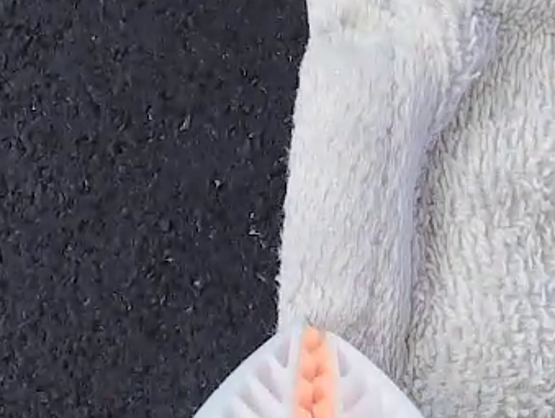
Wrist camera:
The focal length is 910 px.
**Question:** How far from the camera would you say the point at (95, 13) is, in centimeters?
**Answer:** 12.5 centimeters

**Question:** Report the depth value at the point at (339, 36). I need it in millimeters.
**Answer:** 124 millimeters

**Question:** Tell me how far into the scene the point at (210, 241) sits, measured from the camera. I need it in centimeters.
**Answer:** 11.8 centimeters

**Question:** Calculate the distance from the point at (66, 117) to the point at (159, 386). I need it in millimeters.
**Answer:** 39 millimeters

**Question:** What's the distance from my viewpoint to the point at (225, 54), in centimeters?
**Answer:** 12.5 centimeters

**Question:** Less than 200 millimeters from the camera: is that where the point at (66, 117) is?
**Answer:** yes

